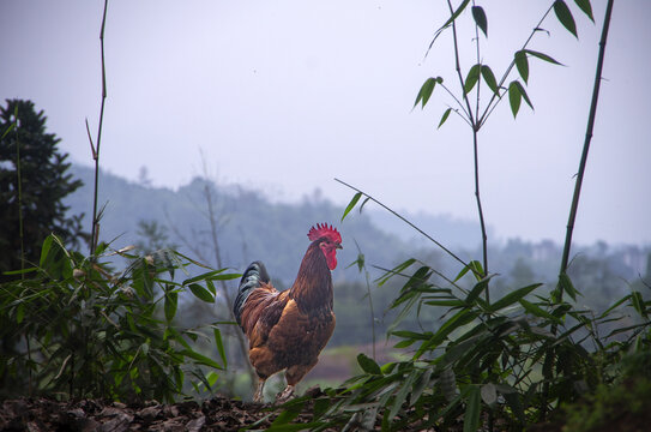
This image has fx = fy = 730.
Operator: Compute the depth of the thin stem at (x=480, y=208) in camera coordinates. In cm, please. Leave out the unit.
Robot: 215.2
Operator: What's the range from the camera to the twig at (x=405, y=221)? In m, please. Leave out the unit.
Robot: 2.152
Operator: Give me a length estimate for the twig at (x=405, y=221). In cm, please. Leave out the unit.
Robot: 46.4
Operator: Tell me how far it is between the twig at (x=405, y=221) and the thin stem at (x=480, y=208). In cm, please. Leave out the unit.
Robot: 22.3
